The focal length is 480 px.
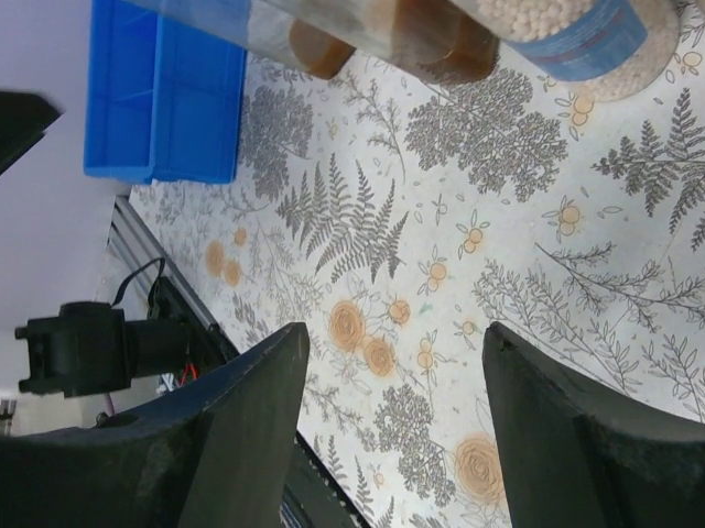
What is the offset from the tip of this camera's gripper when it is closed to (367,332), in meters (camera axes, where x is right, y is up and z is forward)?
(-0.001, -0.032, 0.214)

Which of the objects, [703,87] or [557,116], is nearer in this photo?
[703,87]

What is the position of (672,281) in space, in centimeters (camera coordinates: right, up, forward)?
(15.4, -0.8, 21.5)

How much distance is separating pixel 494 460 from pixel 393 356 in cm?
9.8

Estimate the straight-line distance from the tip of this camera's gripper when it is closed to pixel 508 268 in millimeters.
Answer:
154

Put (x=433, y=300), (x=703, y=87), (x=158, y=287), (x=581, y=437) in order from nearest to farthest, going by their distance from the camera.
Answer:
(x=581, y=437)
(x=703, y=87)
(x=433, y=300)
(x=158, y=287)

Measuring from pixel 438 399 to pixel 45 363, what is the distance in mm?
354

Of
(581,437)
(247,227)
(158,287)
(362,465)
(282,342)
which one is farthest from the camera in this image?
(158,287)

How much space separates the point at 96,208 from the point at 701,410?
2.541ft

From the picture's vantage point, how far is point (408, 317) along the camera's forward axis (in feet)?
1.095

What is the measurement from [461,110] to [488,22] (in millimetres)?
132

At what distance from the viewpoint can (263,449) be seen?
0.339 ft

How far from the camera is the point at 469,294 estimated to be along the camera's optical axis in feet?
0.977

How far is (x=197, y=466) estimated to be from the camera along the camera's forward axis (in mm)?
72

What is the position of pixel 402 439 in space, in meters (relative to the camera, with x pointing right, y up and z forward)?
(0.036, -0.125, 0.335)

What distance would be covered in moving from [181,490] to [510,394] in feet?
0.240

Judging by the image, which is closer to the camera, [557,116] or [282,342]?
[282,342]

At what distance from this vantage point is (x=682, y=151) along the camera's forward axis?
8.40 inches

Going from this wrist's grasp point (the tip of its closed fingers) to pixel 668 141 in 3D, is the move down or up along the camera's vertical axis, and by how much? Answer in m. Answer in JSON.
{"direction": "up", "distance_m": 0.080}

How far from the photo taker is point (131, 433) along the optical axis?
0.065 metres

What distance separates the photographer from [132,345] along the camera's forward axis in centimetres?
50.0

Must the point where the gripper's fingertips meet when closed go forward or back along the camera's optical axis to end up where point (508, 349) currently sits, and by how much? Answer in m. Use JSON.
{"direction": "back", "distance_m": 0.036}

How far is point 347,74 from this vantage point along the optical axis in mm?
385

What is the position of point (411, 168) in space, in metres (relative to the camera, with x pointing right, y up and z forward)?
(0.042, 0.067, 0.335)

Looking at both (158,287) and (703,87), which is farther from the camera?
(158,287)

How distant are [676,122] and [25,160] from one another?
2.400 feet

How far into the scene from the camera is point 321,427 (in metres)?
0.399
